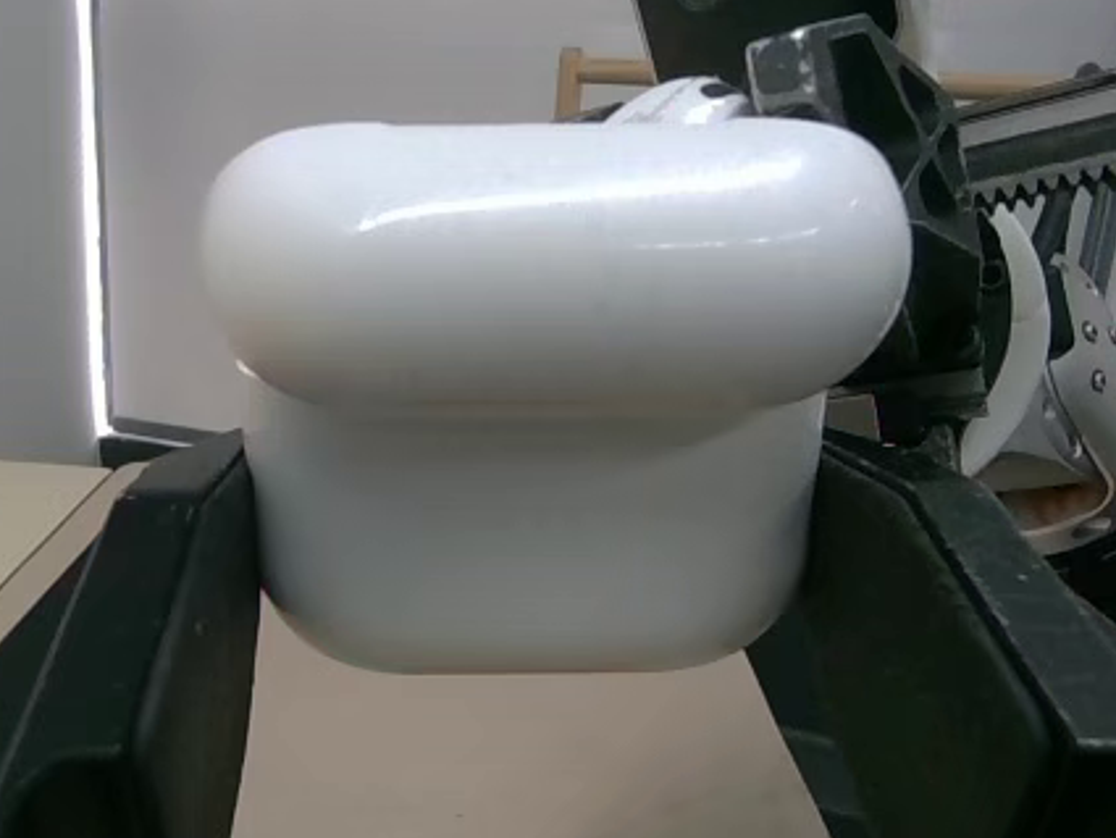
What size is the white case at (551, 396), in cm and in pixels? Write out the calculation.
Physical span ≈ 4.6 cm
Edge pixels: (250, 401), (825, 393)
Apparent span = √((825 - 250)² + (401 - 393)²) = 575 px
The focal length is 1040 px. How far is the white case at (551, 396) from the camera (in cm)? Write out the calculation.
Depth = focal length × physical span / apparent span = 1040 × 4.6 / 575 = 8.3 cm
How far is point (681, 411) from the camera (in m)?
0.08
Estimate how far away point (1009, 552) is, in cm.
7.0
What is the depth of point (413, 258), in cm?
7.1
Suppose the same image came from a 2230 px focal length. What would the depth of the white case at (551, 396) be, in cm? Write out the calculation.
Depth = focal length × physical span / apparent span = 2230 × 4.6 / 575 = 17.8 cm
